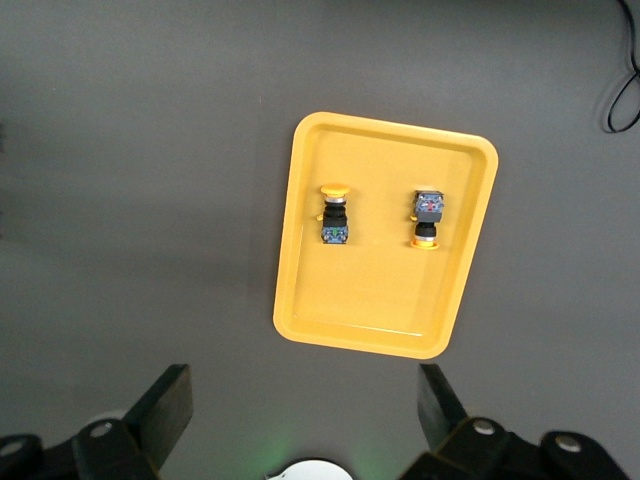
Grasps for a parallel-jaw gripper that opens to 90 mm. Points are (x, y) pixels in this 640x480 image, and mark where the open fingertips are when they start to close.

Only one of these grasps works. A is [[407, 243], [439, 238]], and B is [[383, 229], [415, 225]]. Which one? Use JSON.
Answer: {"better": "A", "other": "finger_hits_object"}

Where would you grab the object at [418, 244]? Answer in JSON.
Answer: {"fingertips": [[402, 217], [444, 217]]}

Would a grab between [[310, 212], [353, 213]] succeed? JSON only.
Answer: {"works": true}

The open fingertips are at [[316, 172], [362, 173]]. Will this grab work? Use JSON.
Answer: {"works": false, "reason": "misses"}

